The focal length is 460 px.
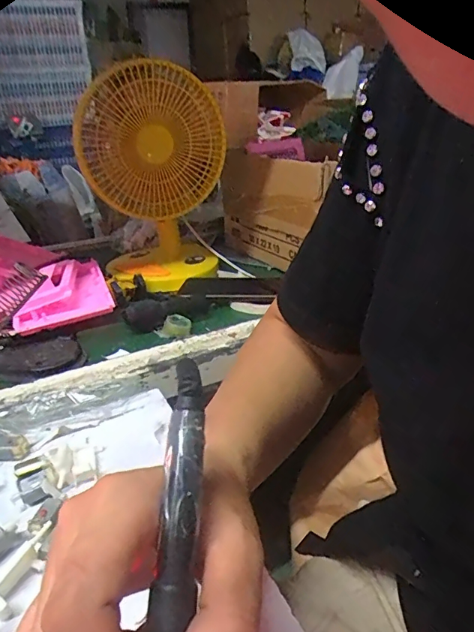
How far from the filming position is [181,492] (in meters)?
0.17

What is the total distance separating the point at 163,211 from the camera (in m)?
0.69

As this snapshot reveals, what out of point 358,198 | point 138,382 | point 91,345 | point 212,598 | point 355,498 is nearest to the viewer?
point 212,598

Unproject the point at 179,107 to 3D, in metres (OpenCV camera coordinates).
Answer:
(-0.082, -0.296, 0.657)

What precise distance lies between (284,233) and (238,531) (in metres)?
0.60

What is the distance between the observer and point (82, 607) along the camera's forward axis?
137 mm

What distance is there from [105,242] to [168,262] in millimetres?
290

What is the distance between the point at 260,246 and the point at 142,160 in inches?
9.79

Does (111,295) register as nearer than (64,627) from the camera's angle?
No

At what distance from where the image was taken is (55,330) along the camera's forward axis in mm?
601

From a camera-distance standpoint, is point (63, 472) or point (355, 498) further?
point (355, 498)

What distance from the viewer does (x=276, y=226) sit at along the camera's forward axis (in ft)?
2.39

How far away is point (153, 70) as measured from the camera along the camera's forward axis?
62.6 cm

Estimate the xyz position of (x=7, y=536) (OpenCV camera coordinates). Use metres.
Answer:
(-0.162, 0.155, 0.325)

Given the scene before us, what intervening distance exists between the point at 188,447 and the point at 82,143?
1.825ft

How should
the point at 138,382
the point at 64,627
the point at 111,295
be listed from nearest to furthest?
the point at 64,627 → the point at 138,382 → the point at 111,295

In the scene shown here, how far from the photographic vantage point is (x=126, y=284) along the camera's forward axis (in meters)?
0.70

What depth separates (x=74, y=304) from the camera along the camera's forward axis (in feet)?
2.10

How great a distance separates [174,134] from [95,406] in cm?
41.3

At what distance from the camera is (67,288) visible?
0.64 m

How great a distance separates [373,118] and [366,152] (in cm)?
1.9

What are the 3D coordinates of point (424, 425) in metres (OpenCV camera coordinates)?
(0.132, 0.077, 0.326)

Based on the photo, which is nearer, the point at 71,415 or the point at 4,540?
the point at 4,540
